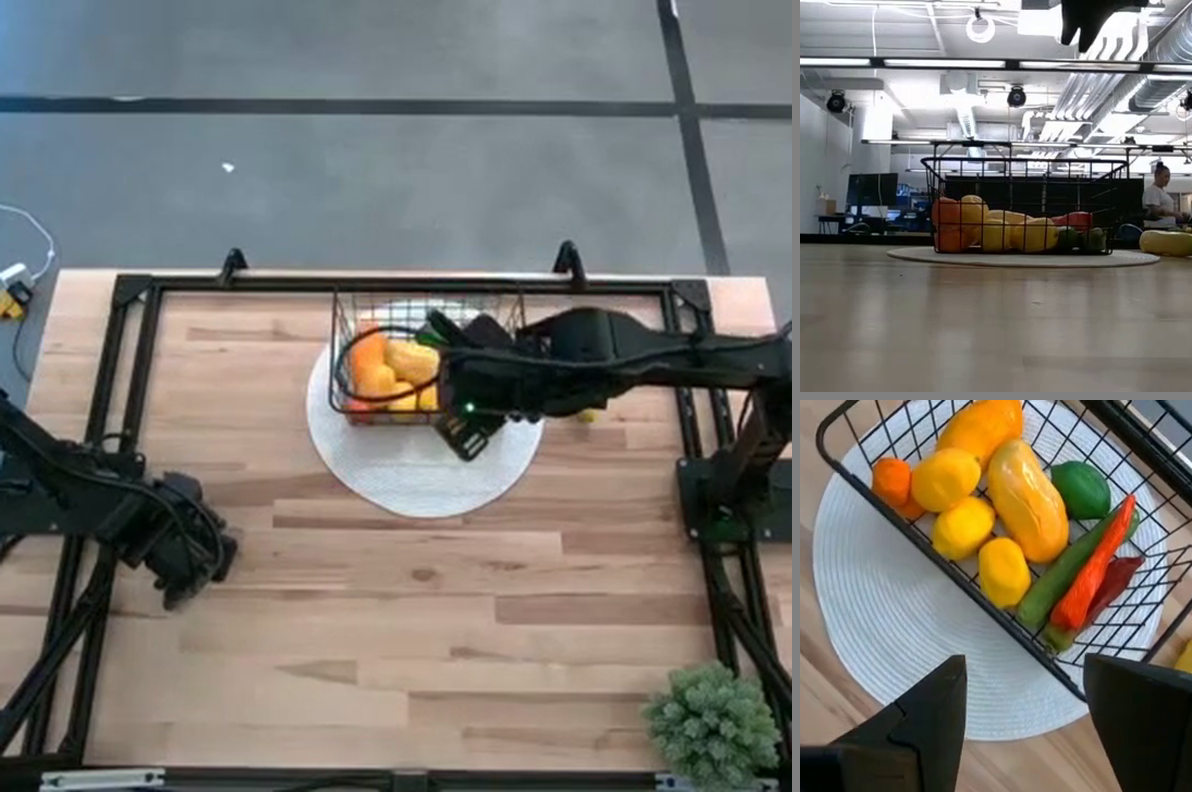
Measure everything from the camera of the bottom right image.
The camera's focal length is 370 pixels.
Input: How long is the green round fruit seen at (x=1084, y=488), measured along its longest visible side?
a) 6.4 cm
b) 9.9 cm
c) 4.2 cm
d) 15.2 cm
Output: a
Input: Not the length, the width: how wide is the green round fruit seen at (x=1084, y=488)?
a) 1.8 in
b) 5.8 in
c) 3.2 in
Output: a
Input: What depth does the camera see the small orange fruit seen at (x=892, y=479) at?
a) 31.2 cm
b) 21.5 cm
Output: a
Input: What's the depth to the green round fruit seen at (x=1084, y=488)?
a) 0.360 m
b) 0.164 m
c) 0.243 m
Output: a
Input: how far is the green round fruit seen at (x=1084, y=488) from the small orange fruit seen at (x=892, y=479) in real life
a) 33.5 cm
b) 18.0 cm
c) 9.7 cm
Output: b
